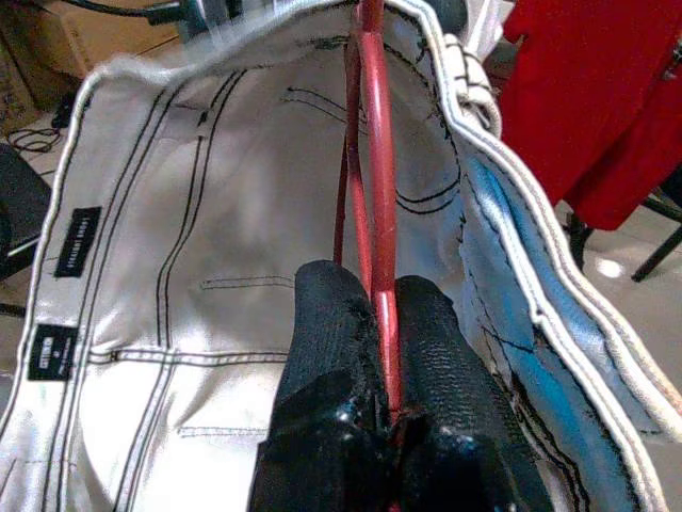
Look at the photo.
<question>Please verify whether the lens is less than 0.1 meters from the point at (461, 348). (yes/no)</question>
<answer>Yes</answer>
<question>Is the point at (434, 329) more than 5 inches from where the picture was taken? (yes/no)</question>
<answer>No</answer>
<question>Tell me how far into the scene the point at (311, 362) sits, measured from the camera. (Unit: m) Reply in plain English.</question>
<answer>Looking through the camera, the point at (311, 362) is about 0.064 meters away.</answer>
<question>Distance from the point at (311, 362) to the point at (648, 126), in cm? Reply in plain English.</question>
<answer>Taking depth into account, the point at (648, 126) and the point at (311, 362) are 107.4 centimeters apart.</answer>
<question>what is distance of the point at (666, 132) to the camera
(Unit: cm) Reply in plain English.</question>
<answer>The point at (666, 132) is at a depth of 86.8 centimeters.</answer>
